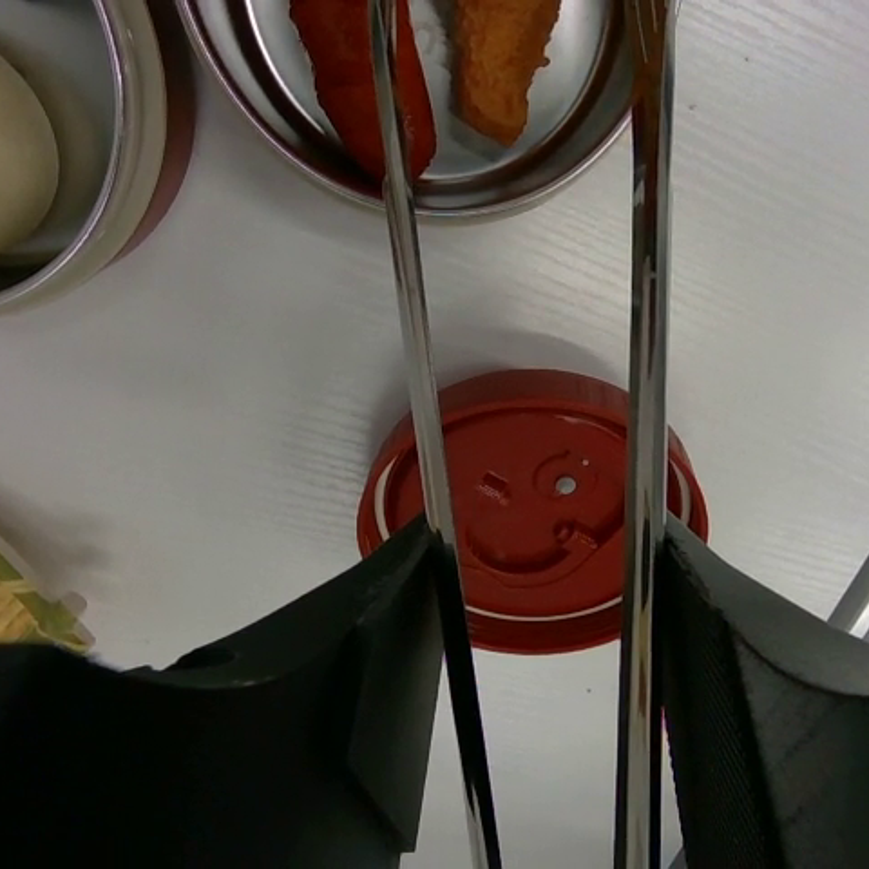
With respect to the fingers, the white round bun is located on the left.
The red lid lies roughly 7.8 cm from the fingertips.
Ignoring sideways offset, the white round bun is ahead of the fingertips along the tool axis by 7.7 cm.
